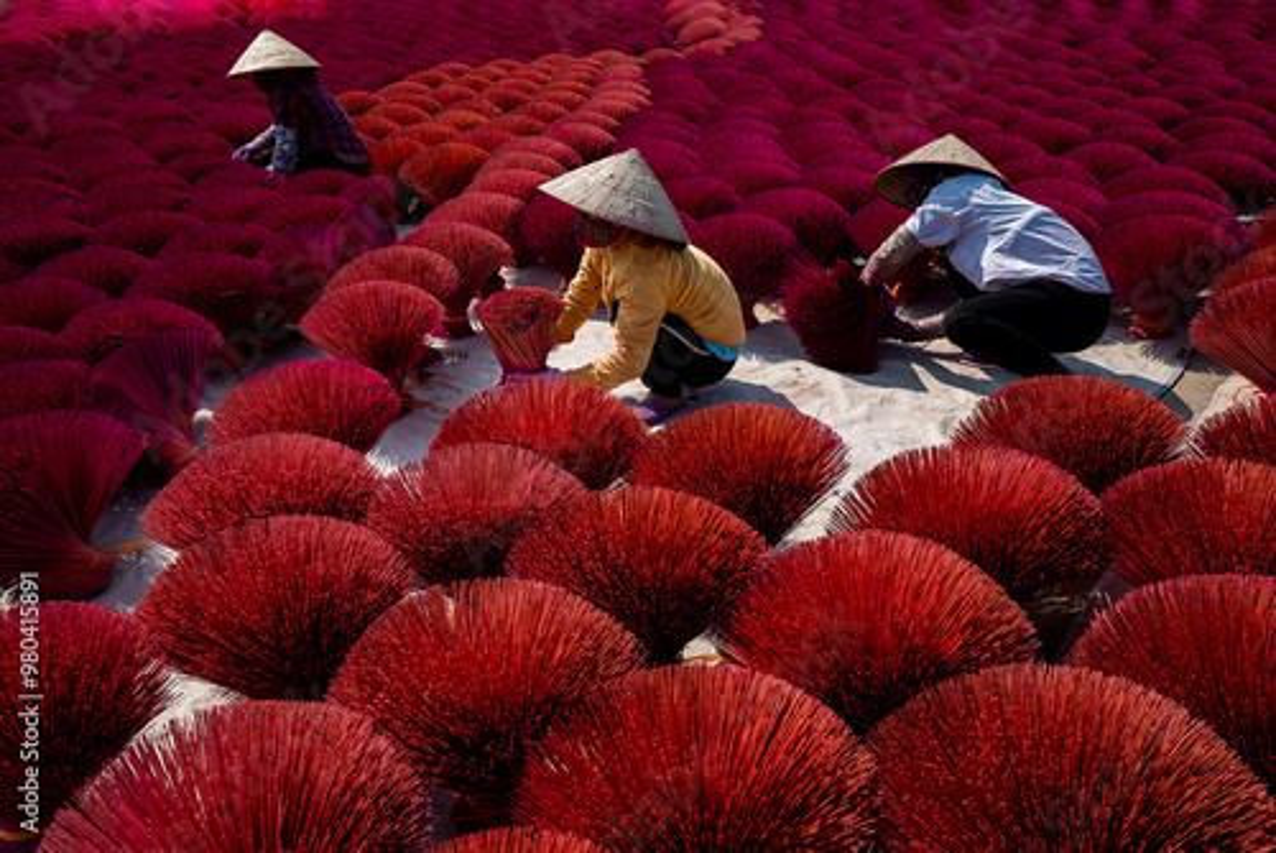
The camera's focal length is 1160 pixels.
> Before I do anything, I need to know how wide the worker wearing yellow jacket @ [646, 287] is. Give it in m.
0.49 m
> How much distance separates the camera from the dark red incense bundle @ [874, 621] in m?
2.13 m
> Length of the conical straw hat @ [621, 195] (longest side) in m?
0.42 m
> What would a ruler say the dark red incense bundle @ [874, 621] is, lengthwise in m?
0.58 m
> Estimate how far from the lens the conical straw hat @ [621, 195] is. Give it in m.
3.37 m
